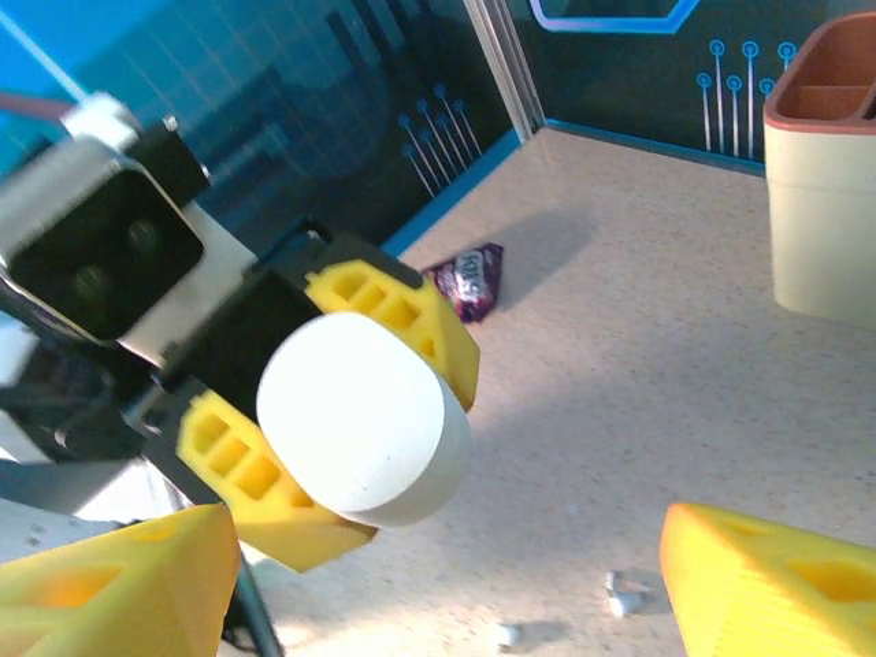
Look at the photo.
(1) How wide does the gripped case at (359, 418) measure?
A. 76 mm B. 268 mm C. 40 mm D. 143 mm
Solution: C
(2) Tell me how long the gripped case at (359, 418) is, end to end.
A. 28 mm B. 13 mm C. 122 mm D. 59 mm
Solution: D
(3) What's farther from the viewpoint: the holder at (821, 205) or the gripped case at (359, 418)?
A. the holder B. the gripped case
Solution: A
